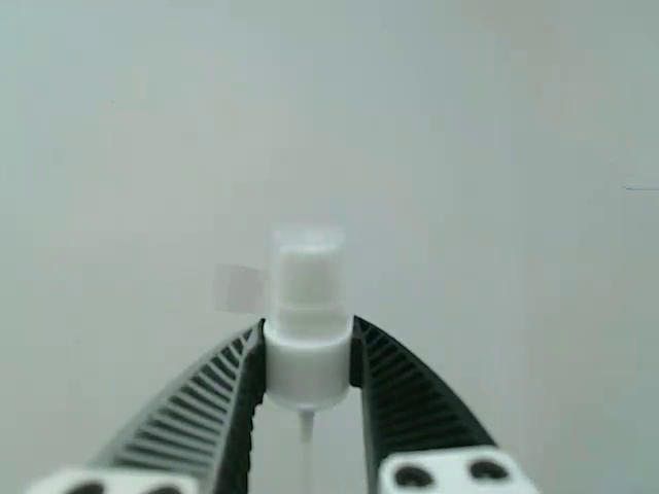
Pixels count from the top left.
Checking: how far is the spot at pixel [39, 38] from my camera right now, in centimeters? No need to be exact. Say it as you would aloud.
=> forty-six centimetres
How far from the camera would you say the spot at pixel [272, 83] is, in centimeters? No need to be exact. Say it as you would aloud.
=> forty-seven centimetres
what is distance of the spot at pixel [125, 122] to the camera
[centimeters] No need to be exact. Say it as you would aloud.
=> forty-six centimetres
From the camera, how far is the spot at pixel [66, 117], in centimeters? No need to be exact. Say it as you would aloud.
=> forty-six centimetres
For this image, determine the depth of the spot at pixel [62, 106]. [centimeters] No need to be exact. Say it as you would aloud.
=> forty-six centimetres
